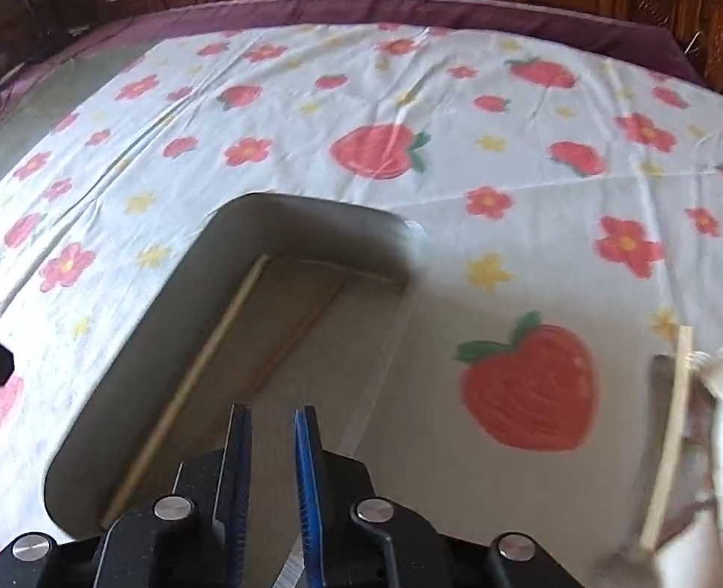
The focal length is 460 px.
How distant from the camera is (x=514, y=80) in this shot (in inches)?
17.09

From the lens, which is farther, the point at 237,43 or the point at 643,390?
the point at 237,43

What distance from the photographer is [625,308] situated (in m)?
0.255

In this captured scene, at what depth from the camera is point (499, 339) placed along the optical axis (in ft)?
0.819

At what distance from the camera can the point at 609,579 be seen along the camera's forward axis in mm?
164

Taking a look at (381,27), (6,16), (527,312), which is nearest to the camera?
(527,312)

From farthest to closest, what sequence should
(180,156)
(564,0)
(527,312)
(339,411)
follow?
(564,0), (180,156), (527,312), (339,411)

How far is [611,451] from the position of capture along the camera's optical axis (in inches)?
8.01

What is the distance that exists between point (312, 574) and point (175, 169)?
0.386 meters

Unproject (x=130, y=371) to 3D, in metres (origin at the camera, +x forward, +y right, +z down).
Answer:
(0.203, -0.113, 0.039)

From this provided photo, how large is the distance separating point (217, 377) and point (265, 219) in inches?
3.84

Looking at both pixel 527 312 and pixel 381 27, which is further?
pixel 381 27

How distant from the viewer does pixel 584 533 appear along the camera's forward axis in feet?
0.591

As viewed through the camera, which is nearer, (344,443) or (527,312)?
(344,443)

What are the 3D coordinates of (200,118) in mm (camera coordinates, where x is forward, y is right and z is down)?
(435, -162, -186)

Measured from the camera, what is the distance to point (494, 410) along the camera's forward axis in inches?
8.82

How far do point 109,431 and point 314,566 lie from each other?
17.0 cm

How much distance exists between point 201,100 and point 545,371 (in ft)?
1.455

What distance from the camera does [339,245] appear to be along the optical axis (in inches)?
10.66

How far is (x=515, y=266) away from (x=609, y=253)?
0.245ft

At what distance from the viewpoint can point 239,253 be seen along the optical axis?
0.902 ft

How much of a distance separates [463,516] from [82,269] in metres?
0.318

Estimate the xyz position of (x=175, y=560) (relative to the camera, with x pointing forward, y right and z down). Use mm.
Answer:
(63, -29, 45)
